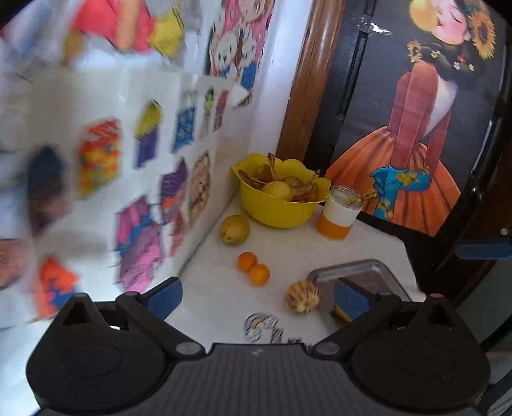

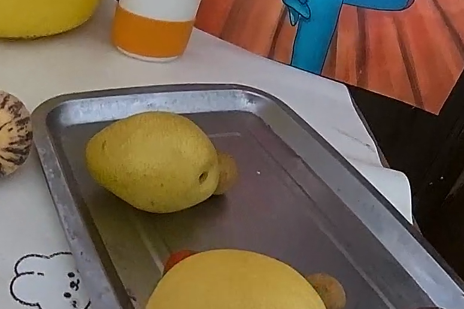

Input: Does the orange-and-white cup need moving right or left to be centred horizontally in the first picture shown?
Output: left
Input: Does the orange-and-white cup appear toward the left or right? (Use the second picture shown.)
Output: left
